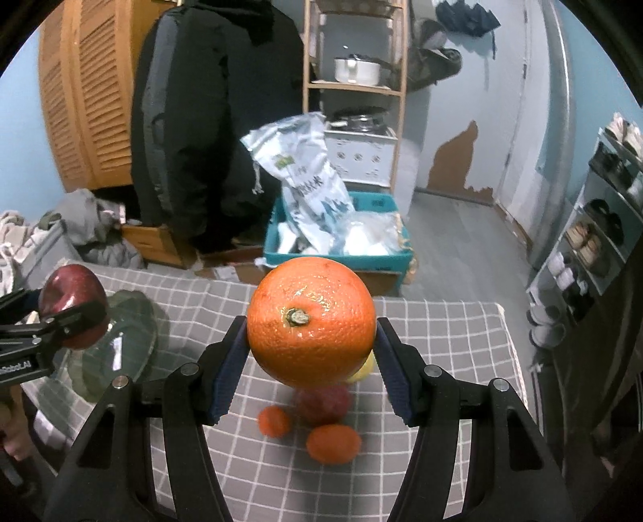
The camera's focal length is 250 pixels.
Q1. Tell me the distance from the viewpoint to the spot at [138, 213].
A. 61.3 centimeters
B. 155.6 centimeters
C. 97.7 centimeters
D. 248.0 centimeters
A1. C. 97.7 centimeters

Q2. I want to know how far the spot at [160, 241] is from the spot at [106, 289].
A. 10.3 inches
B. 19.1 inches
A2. B. 19.1 inches

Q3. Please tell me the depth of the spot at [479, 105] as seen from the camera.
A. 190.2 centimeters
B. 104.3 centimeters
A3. B. 104.3 centimeters

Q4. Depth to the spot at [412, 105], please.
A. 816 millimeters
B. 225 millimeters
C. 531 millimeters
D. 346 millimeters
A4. A. 816 millimeters

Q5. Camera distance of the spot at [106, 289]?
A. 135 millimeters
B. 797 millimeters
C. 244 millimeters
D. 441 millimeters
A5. D. 441 millimeters

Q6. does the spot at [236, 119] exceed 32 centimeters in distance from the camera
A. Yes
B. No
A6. A. Yes

